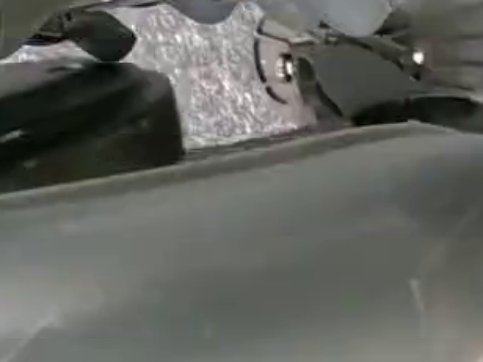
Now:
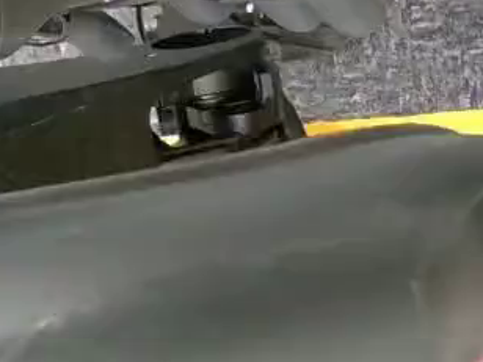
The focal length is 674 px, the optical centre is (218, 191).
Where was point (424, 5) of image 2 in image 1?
out of view
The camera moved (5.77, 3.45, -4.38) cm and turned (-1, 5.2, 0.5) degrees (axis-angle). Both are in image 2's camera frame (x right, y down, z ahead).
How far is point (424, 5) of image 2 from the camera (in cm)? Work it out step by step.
Same point in image 1: out of view, so can't triangulate
Depth by eye ≈ 59.6 cm
